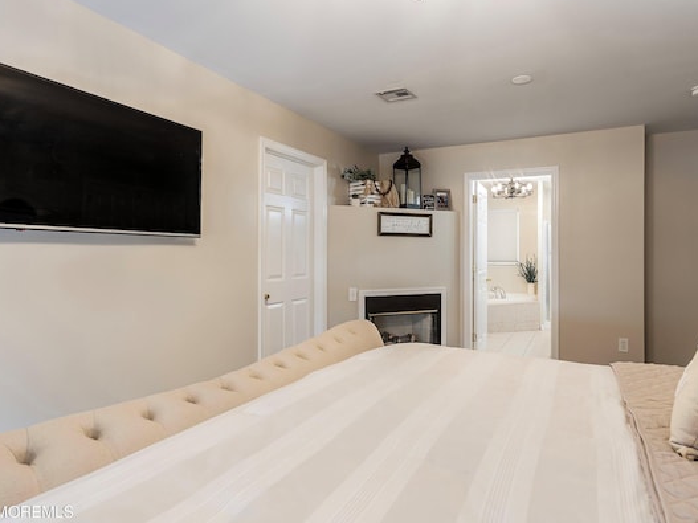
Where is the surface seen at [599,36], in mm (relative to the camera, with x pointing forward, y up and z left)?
(2102, 1163, -1294)

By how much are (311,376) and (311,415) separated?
0.33m

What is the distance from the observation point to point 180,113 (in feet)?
8.12

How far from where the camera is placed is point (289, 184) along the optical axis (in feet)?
11.6

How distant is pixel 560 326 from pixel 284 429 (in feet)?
11.6

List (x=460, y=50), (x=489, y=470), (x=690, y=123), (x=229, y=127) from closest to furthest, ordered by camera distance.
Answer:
1. (x=489, y=470)
2. (x=460, y=50)
3. (x=229, y=127)
4. (x=690, y=123)

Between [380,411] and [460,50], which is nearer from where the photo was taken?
[380,411]

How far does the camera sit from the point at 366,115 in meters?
3.46

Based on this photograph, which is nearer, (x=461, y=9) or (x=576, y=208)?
(x=461, y=9)

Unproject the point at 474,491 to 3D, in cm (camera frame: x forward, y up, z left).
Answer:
(81, -44, -24)

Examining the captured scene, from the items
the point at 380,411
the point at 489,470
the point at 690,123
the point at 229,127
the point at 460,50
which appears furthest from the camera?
the point at 690,123

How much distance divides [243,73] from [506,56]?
5.28ft

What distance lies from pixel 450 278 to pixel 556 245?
3.42ft

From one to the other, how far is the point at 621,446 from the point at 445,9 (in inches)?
74.2

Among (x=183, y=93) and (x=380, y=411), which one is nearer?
(x=380, y=411)

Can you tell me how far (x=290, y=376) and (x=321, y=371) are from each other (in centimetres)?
12

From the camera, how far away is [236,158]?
9.44 feet

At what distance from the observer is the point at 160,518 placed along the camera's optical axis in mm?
719

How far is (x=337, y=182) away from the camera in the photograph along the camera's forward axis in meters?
4.02

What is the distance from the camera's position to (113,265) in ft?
7.01

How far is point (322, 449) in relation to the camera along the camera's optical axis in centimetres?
98

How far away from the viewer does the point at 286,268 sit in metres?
3.49

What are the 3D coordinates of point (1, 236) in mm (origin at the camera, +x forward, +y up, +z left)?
(1730, 101, 1377)
